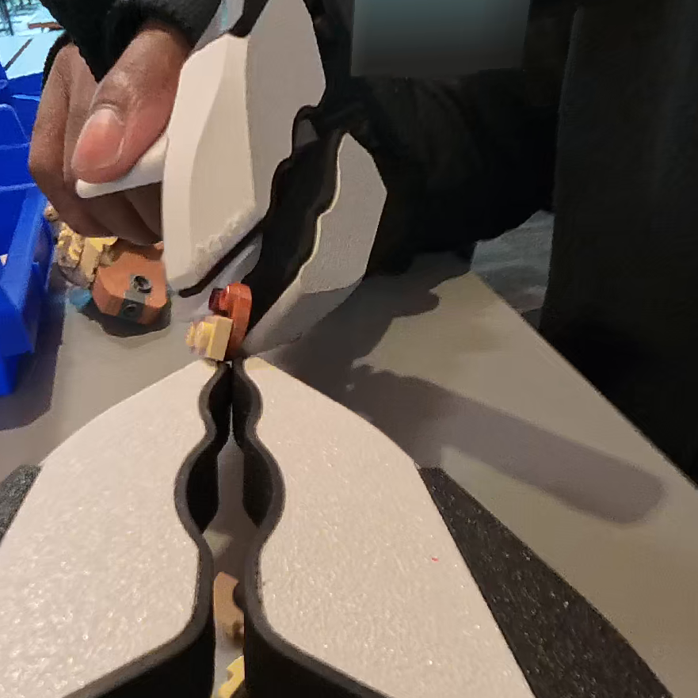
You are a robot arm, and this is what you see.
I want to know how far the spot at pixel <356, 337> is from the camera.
The depth is 367 millimeters.
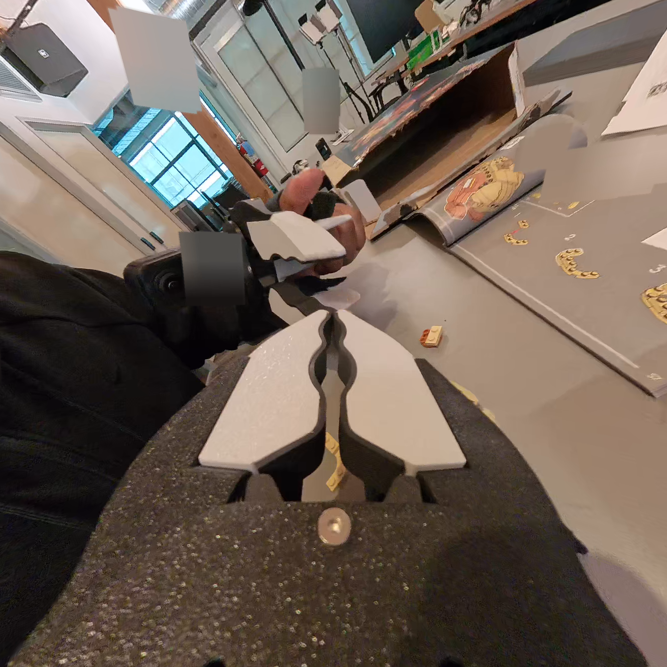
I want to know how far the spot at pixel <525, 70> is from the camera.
The depth is 464 millimeters.
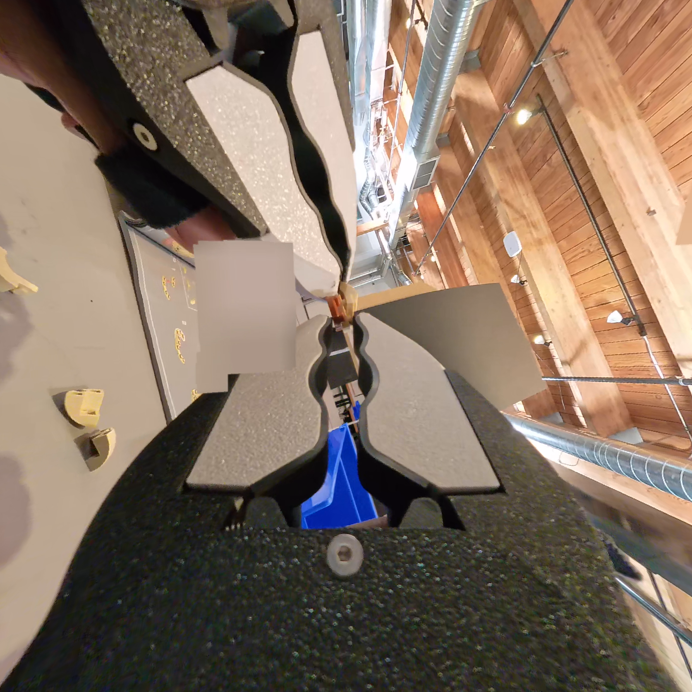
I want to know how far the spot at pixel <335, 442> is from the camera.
The depth is 369 millimeters.
